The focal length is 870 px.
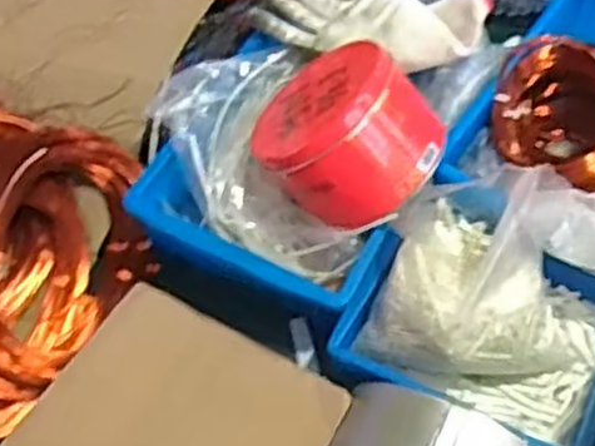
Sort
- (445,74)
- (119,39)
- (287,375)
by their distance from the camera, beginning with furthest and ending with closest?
(119,39) > (445,74) > (287,375)

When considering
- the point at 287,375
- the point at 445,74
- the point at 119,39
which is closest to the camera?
the point at 287,375

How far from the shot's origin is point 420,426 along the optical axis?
1.725 feet

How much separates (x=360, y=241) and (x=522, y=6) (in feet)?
1.162

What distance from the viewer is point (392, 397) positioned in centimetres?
55.4

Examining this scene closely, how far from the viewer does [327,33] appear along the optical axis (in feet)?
2.457

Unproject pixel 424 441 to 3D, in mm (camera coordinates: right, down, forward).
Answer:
(76, 130, 519)

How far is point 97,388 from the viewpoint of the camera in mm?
647

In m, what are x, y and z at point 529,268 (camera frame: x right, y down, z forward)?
(0.167, 0.033, 0.610)

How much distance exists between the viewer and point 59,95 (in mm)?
833

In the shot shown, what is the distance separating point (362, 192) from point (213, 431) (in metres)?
0.199

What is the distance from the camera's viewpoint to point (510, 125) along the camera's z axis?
2.294 feet

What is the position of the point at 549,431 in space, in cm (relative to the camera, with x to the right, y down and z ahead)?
(18.9, 15.6, 63.9)

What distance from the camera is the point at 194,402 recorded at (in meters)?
0.630

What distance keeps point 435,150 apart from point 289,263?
15.0 centimetres

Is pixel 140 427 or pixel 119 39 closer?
pixel 140 427

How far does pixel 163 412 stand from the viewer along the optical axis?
631 mm

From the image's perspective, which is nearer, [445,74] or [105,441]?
[105,441]

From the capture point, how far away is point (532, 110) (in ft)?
2.485

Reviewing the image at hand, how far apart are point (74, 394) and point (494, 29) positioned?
53.2 centimetres

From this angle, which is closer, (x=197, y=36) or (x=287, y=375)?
(x=287, y=375)

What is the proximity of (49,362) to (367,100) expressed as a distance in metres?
0.338

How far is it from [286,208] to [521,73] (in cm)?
24.1
